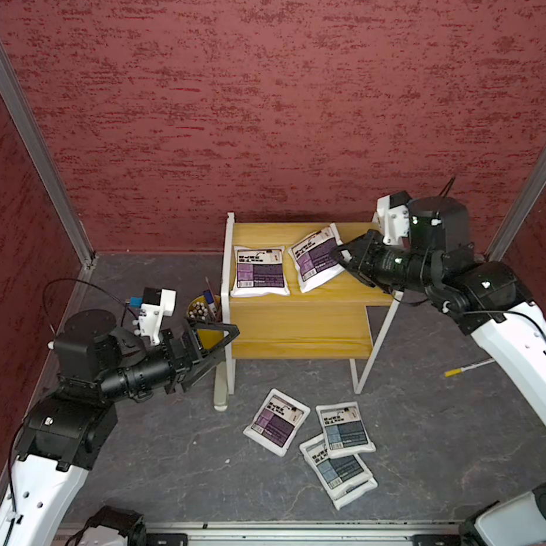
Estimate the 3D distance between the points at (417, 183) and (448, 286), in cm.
66.6
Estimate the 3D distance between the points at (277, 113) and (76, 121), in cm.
45.3
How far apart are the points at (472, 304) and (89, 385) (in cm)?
44.6
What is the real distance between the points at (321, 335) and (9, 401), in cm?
68.3
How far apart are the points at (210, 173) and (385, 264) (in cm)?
60.5
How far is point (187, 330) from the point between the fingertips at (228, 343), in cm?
10.1
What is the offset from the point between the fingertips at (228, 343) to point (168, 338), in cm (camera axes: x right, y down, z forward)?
-6.9, -1.6, -7.6
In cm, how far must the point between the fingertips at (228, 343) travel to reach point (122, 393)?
16.3
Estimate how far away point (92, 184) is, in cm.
109.8
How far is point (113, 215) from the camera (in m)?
1.172
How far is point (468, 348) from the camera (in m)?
1.045
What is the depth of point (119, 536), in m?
0.632
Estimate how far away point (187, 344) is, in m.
0.537
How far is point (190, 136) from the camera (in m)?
0.978
